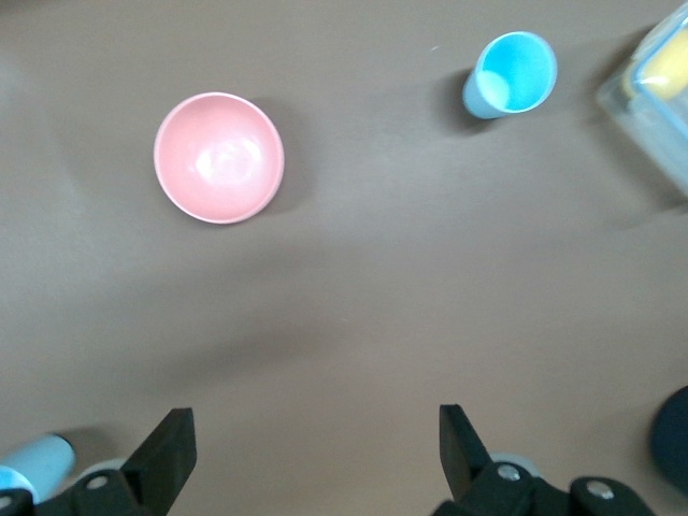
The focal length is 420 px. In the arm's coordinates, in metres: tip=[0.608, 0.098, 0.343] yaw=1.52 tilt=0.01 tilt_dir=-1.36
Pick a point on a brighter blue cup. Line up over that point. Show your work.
Brighter blue cup: at (512, 80)
Where the gripper would land: (336, 275)
Offset right in the picture ≈ 0.204 m
Offset up in the picture ≈ 0.222 m
Picture right, in the arm's axes = (cos(yaw), sin(yaw)) = (cos(1.52), sin(1.52)) = (0.051, 0.999)
Picture up, in the arm's axes = (-sin(yaw), cos(yaw)) = (-0.999, 0.051)
Move = offset right * picture right + offset up * picture up = 0.204 * (0.051, 0.999) + 0.222 * (-0.999, 0.051) = (-0.211, 0.215) m
Target = tip + move = (0.608, 0.098) + (-0.211, 0.215) = (0.397, 0.313) m
Distance to move = sqrt((-0.211)^2 + 0.215^2) = 0.301 m
Lined up before moving (within 0.02 m)? 0.301 >= 0.02, so no
